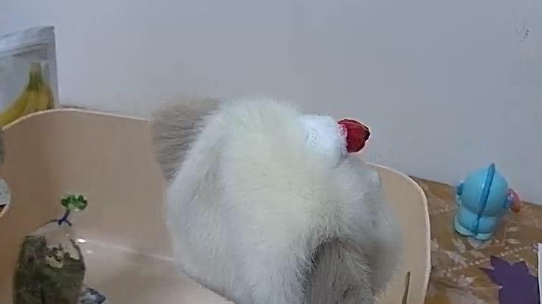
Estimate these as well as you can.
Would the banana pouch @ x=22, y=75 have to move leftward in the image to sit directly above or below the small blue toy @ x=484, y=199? no
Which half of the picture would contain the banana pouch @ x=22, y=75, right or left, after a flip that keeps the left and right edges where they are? left
